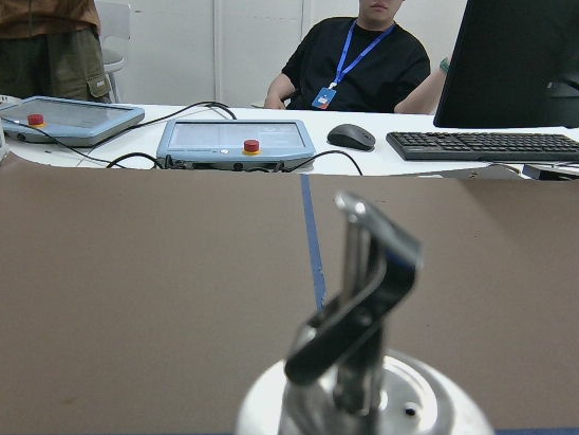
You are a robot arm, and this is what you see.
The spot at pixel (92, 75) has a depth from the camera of 161 cm.
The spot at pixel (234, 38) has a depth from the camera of 238 cm.
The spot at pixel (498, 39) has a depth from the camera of 67 cm.
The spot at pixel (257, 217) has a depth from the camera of 53 cm.
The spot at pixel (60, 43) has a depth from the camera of 152 cm.
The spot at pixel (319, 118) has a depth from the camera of 124 cm.
